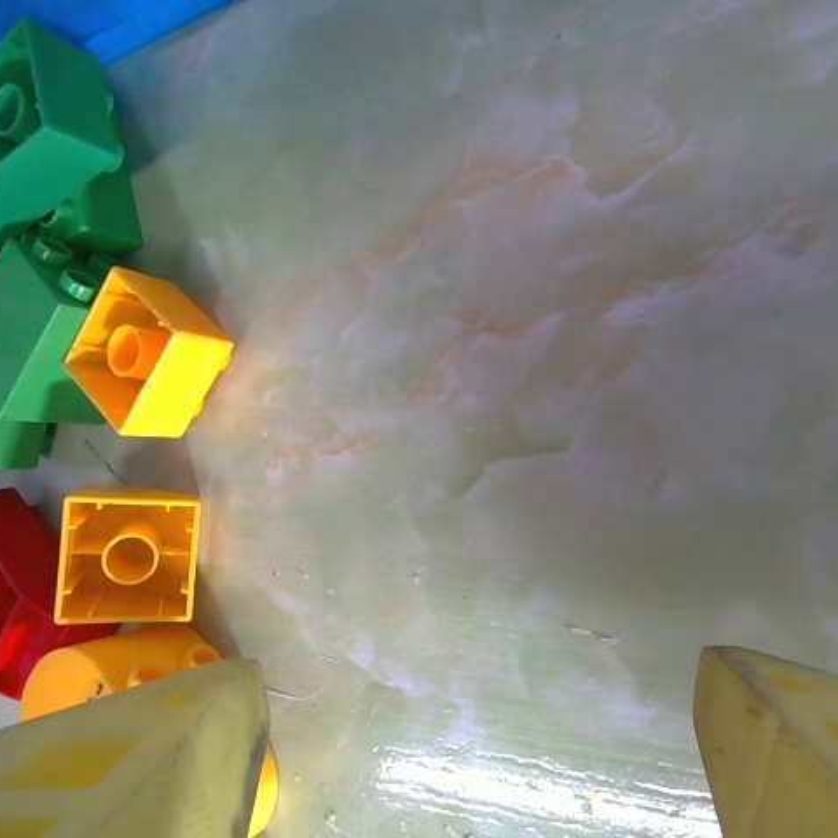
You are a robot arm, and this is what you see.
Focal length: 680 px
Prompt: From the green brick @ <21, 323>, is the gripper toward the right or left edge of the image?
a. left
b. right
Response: b

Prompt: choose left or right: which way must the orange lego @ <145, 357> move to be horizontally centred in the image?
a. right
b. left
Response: a

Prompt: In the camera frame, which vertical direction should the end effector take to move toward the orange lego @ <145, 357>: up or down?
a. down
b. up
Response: b

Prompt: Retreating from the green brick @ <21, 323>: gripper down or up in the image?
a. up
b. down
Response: b

